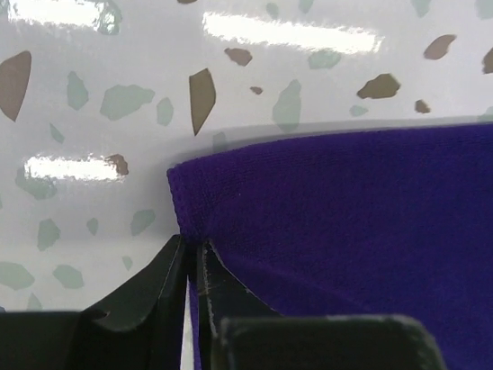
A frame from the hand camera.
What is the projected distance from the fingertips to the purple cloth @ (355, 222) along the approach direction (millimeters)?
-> 19 millimeters
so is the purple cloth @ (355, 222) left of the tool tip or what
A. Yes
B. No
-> B. No
